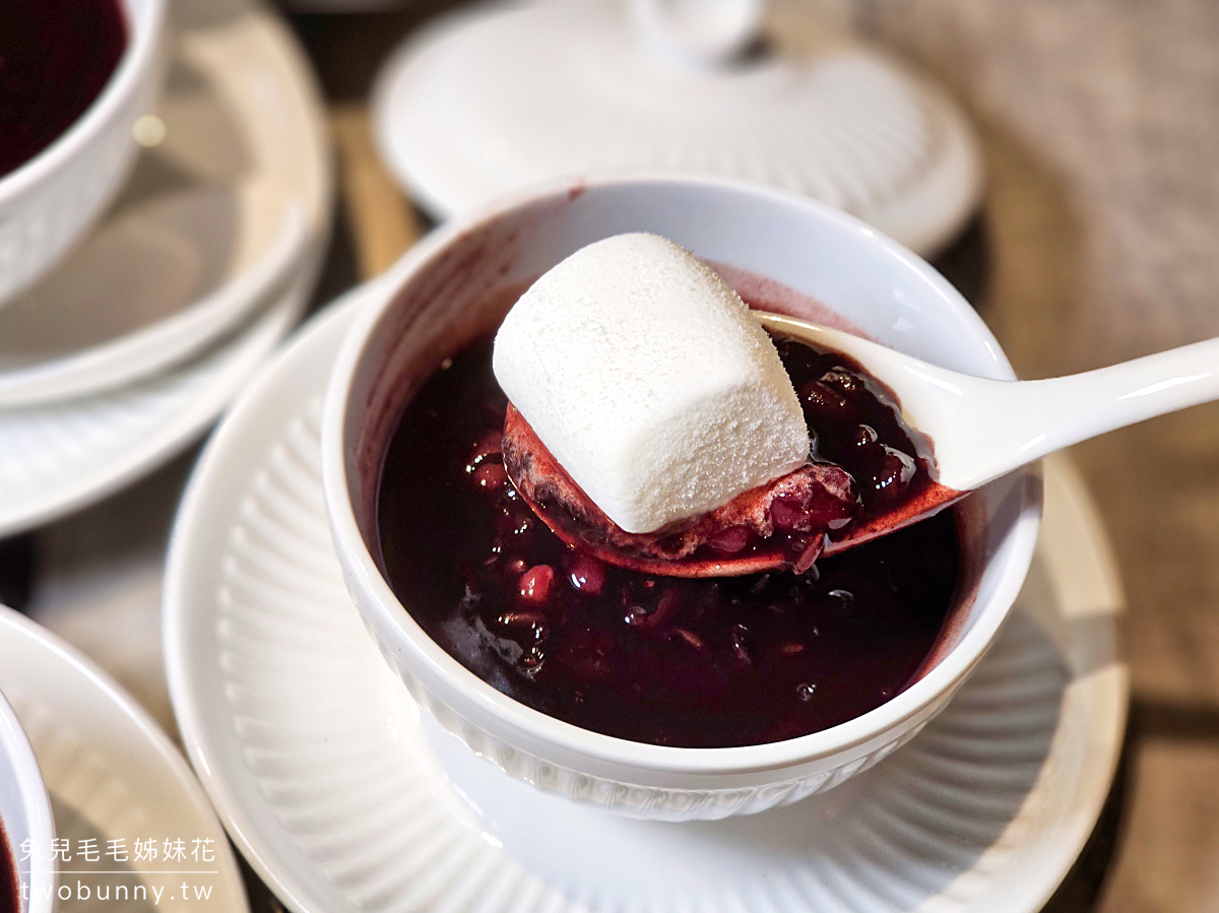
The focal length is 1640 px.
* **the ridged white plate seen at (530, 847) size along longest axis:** 147 millimeters
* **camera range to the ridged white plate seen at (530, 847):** 250 millimeters
